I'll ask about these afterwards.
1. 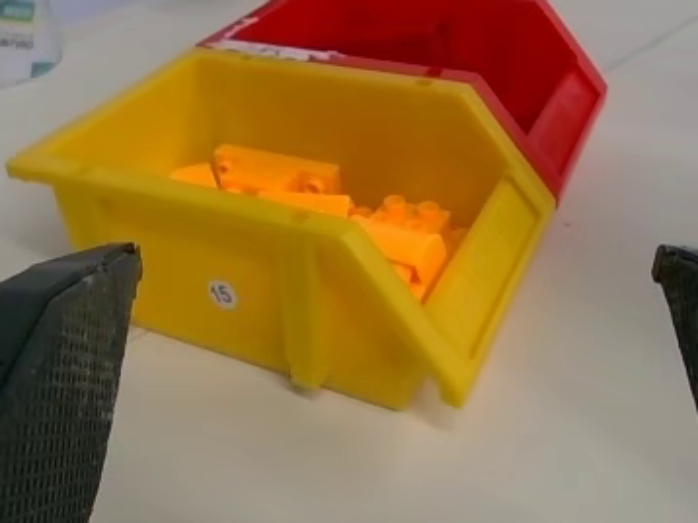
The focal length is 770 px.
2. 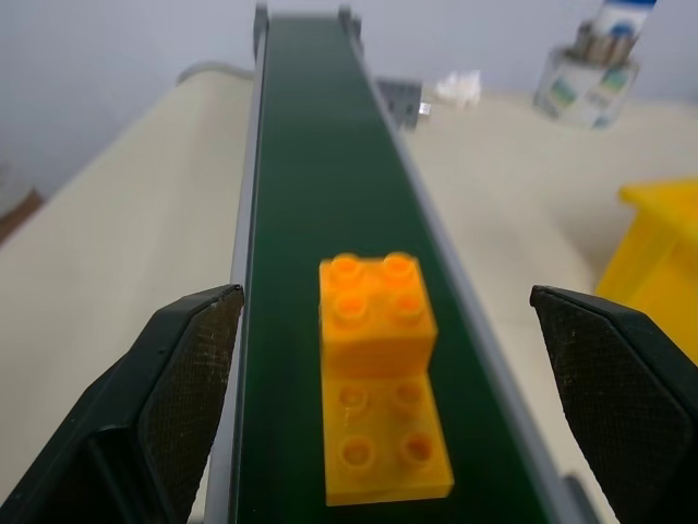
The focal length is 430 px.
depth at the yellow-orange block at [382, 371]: 11.5 cm
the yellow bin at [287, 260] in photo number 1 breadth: 18.0 cm
